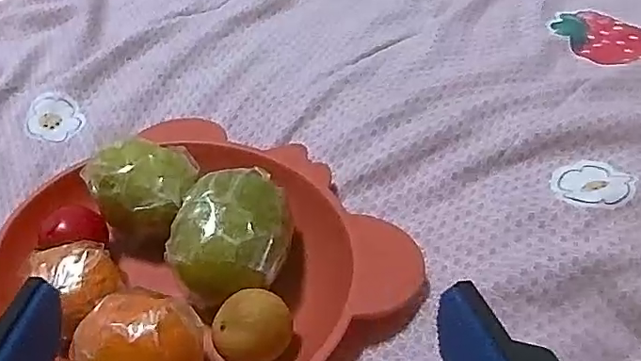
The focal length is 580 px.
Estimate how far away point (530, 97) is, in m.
0.242
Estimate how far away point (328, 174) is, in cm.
23.1
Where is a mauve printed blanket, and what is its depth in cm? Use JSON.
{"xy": [555, 57], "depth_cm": 27.4}
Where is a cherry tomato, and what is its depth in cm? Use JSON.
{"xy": [74, 222], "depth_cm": 22.7}
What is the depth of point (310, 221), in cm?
21.7
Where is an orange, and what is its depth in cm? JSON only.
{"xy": [137, 345], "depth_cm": 15.9}
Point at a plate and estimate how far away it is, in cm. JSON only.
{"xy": [351, 269], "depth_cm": 18.7}
